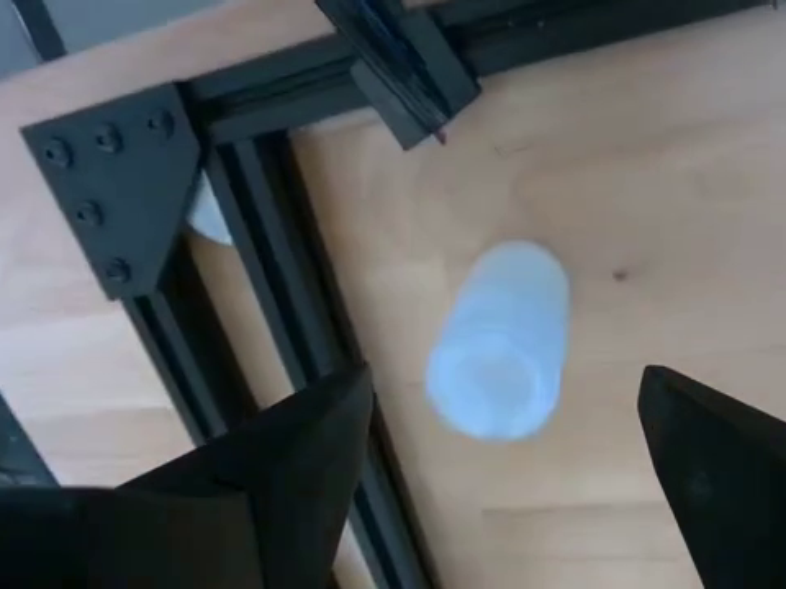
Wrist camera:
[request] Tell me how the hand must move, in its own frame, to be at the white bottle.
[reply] left: 0.2 cm, then up: 0.7 cm, then forward: 1.1 cm
